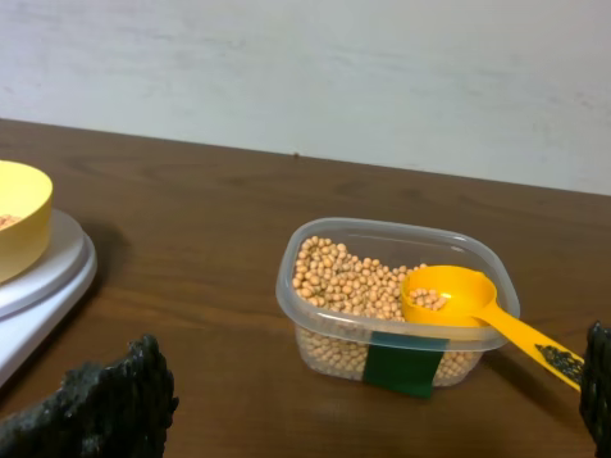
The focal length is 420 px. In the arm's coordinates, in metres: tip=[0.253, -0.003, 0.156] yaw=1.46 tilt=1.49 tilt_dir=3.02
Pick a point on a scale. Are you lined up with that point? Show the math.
Scale: pixel (12, 313)
Spot straight below the gripper: below the picture
Offset right in the picture ≈ -0.214 m
Offset up in the picture ≈ 0.137 m
Picture right, in the arm's axes = (cos(yaw), sin(yaw)) = (cos(1.46), sin(1.46)) = (0.111, 0.994)
Picture up, in the arm's axes = (-sin(yaw), cos(yaw)) = (-0.994, 0.111)
Move = offset right × picture right + offset up × picture up = -0.214 × (0.111, 0.994) + 0.137 × (-0.994, 0.111) = (-0.160, -0.198) m
Goal = tip + move = (0.253, -0.003) + (-0.160, -0.198) = (0.093, -0.201) m
Length of the move = √((-0.160)² + (-0.198)²) = 0.255 m
Lined up (within 0.02 m)? 0.255 ≥ 0.02, so no
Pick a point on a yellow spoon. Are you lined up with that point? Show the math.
Yellow spoon: pixel (475, 312)
Spot straight below the gripper: below the picture
Offset right in the picture ≈ 0.079 m
Offset up in the picture ≈ 0.137 m
Picture right, in the arm's axes = (cos(yaw), sin(yaw)) = (cos(1.46), sin(1.46)) = (0.111, 0.994)
Picture up, in the arm's axes = (-sin(yaw), cos(yaw)) = (-0.994, 0.111)
Move = offset right × picture right + offset up × picture up = 0.079 × (0.111, 0.994) + 0.137 × (-0.994, 0.111) = (-0.127, 0.094) m
Goal = tip + move = (0.253, -0.003) + (-0.127, 0.094) = (0.126, 0.091) m
Length of the move = √((-0.127)² + 0.094²) = 0.158 m
Lined up (within 0.02 m)? 0.158 ≥ 0.02, so no
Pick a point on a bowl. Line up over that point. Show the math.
Bowl: pixel (5, 187)
Spot straight below the gripper: below the picture
Offset right in the picture ≈ -0.262 m
Offset up in the picture ≈ 0.213 m
Picture right, in the arm's axes = (cos(yaw), sin(yaw)) = (cos(1.46), sin(1.46)) = (0.111, 0.994)
Picture up, in the arm's axes = (-sin(yaw), cos(yaw)) = (-0.994, 0.111)
Move = offset right × picture right + offset up × picture up = -0.262 × (0.111, 0.994) + 0.213 × (-0.994, 0.111) = (-0.241, -0.237) m
Goal = tip + move = (0.253, -0.003) + (-0.241, -0.237) = (0.012, -0.240) m
Length of the move = √((-0.241)² + (-0.237)²) = 0.338 m
Lined up to begin with (within 0.02 m)? 0.338 ≥ 0.02, so no
